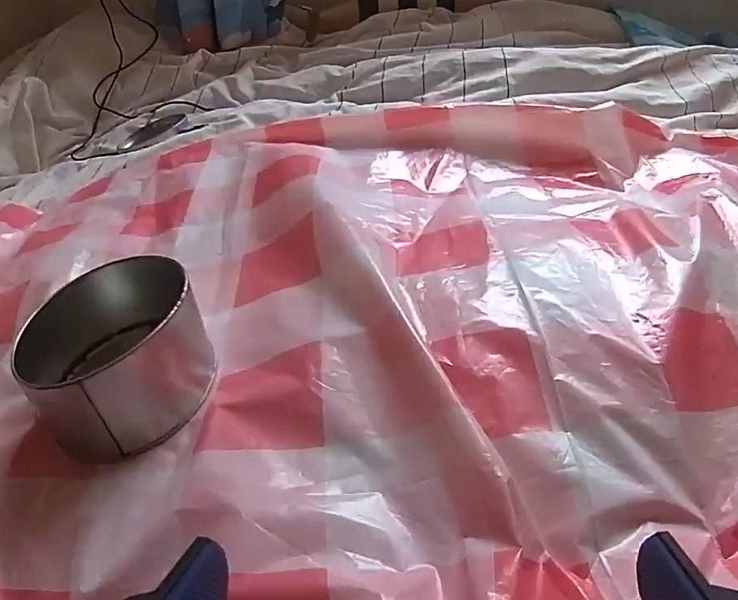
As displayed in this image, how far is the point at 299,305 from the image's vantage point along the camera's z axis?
0.868 feet

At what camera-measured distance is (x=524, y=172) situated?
1.267ft

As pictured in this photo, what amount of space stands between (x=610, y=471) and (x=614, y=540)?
28mm

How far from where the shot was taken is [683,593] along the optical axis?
70 mm

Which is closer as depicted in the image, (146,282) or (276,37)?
(146,282)

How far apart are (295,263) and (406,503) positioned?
17.2cm

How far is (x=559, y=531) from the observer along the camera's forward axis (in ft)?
0.49

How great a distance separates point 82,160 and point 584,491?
722 mm

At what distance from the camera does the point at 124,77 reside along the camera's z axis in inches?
29.18

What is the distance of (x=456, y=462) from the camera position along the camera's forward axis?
166 mm

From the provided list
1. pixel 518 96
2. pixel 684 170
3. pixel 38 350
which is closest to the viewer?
pixel 38 350

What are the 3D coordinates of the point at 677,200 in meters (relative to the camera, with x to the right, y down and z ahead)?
(0.219, -0.083, 0.314)

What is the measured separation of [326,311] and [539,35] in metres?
0.76

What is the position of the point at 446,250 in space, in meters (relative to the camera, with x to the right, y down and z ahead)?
(0.044, -0.029, 0.291)

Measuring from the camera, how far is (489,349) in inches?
8.51

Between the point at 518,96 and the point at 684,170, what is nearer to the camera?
the point at 684,170

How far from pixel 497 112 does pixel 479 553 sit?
14.73 inches

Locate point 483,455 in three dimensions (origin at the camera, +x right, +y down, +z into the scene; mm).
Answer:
(39, 52, 162)

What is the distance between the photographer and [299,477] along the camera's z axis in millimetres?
177

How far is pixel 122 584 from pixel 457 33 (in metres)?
0.85

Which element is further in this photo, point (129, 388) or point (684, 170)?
point (684, 170)

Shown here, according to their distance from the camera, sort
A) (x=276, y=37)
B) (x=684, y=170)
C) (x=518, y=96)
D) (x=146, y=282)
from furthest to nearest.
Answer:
(x=276, y=37)
(x=518, y=96)
(x=684, y=170)
(x=146, y=282)

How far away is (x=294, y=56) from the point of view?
80.8 centimetres
